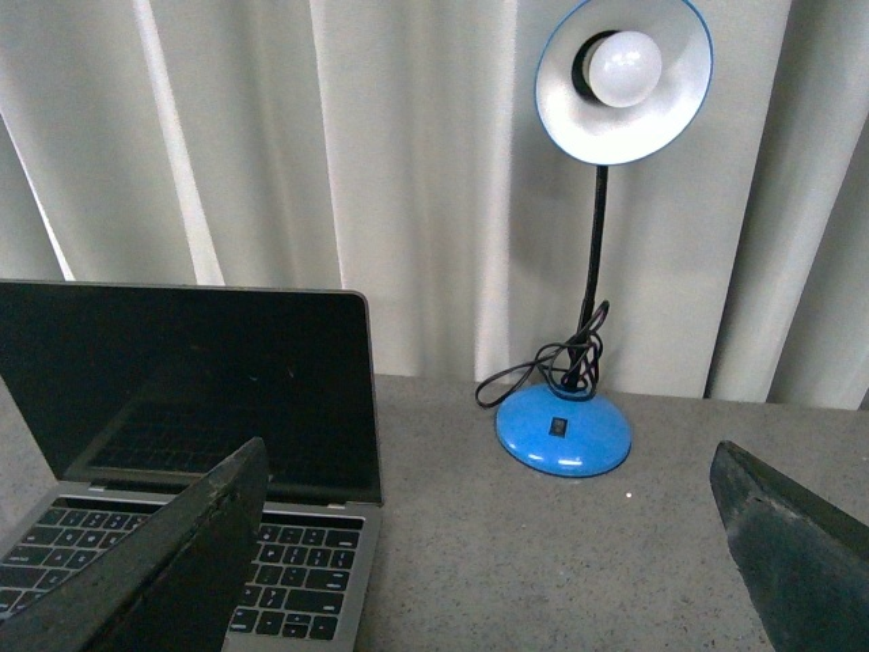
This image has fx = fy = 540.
Does the end effector need a leftward or rightward shift to align with the blue desk lamp at x=626, y=64? Answer: right
How far in front of the tool tip does the blue desk lamp at x=626, y=64 sit along the gripper's axis, ignoring sideways offset? Answer: 33.3 centimeters
Horizontal alignment with the laptop at x=279, y=383 requires moving which way, left or right? Answer: left
From the hand camera, give the blue desk lamp at x=626, y=64's vertical offset from the gripper centerline. Answer: up: 4.5 centimeters
Tell me the along-axis distance from the gripper's tips to the laptop at x=279, y=383. Answer: 25.9 centimeters
